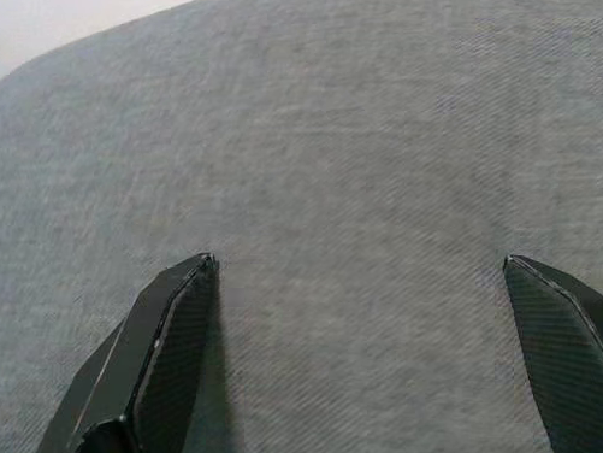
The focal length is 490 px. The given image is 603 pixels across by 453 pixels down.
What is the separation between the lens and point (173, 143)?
0.134 metres

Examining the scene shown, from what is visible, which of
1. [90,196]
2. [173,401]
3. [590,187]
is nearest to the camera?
[173,401]

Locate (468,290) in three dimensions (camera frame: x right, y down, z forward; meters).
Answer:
(0.034, 0.013, 0.100)

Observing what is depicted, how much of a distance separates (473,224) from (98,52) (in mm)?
151

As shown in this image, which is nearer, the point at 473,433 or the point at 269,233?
the point at 473,433

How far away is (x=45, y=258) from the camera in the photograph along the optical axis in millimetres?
126

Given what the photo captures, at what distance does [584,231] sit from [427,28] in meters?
0.072

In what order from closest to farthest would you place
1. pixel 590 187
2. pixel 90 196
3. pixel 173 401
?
pixel 173 401 < pixel 590 187 < pixel 90 196

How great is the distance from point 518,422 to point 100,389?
7.1 centimetres

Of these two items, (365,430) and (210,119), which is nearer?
(365,430)

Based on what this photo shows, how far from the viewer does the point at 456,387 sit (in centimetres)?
9.1

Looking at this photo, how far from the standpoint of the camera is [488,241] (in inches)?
4.07

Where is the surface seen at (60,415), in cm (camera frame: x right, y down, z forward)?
(-3.3, 2.6, 6.9)

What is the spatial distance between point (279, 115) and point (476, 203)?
0.180ft

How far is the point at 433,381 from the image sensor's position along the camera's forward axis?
92 mm

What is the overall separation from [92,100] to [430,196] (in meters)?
0.114

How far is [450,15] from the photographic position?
137mm

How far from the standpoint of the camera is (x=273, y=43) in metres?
0.150

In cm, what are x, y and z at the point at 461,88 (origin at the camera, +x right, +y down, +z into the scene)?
(4.0, -3.4, 11.8)

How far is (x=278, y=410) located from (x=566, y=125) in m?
0.090

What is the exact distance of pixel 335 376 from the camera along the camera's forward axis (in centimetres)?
9.4

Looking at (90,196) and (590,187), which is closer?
(590,187)

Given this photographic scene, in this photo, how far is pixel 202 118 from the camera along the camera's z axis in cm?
13.6
